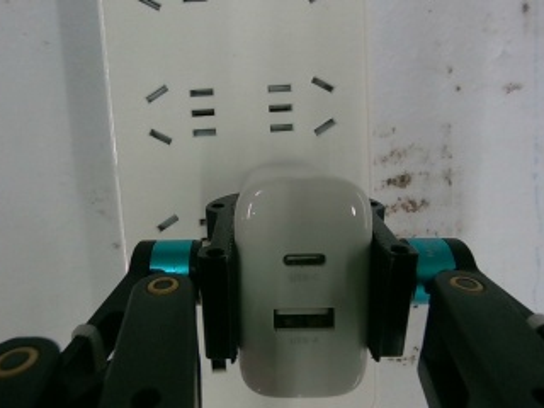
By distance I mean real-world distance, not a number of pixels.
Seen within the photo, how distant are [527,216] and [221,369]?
14.3 centimetres

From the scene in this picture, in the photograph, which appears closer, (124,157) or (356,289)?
(356,289)

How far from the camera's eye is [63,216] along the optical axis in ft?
0.475

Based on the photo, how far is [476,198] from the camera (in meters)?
0.161

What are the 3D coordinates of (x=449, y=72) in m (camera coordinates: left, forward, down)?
(-0.072, 0.154, -0.054)

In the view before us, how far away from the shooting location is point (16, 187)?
0.142m

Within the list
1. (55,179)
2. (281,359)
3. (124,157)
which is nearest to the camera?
(281,359)

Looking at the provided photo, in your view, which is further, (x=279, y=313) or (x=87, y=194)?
(x=87, y=194)

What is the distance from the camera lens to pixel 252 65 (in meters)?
0.118

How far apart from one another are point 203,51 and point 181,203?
0.049m

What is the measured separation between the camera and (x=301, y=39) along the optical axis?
11.9cm

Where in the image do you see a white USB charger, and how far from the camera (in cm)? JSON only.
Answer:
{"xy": [303, 288], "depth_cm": 8.5}

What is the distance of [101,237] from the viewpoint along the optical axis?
14.7cm

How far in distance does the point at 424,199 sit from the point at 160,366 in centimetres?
13.6

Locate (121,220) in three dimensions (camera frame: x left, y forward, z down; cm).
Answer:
(5.0, 12.0, 0.5)

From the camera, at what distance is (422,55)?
153 mm

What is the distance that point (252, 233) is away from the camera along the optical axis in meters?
0.083

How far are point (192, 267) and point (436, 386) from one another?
2.12 inches
